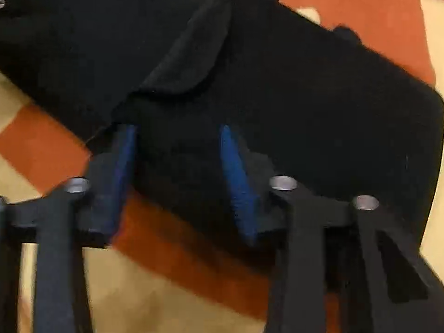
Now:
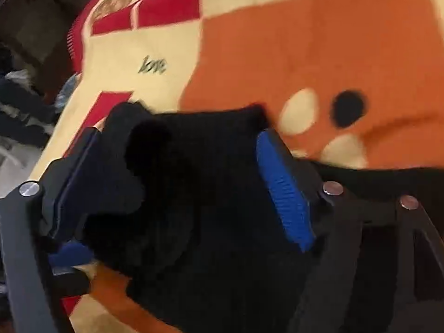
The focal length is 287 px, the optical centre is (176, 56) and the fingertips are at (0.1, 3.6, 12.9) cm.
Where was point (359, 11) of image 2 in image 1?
out of view
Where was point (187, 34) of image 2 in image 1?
out of view
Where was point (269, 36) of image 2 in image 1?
out of view
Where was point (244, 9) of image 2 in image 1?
out of view
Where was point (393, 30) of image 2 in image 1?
[388, 7]
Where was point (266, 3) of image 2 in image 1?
out of view
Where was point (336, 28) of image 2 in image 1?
out of view
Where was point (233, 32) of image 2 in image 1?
out of view
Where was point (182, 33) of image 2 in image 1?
out of view
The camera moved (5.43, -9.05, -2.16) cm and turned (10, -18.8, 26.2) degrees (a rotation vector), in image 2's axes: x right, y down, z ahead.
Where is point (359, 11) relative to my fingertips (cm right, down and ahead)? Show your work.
In image 1: out of view, so can't triangulate
Depth ≈ 20.0 cm
Right of the camera ≈ 15.2 cm
Down from the camera ≈ -3.7 cm
From the fingertips = (right, down, depth) - fingertips = (15.2, -3.7, 20.0) - (0.1, 3.6, 12.9) = (15.1, -7.3, 7.1) cm
Would the fingertips close on that exact spot? no
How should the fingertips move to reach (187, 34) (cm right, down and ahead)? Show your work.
In image 1: out of view, so can't triangulate
Depth ≈ 33.5 cm
Right of the camera = (x - centre x) × depth / focal length = (187 - 176) × 33.5 / 287 = 1.3 cm
Down from the camera = (y - centre y) × depth / focal length = (34 - 56) × 33.5 / 287 = -2.6 cm
From the fingertips = (right, down, depth) - fingertips = (1.3, -2.6, 33.5) - (0.1, 3.6, 12.9) = (1.2, -6.2, 20.6) cm
Would the fingertips close on that exact spot? no
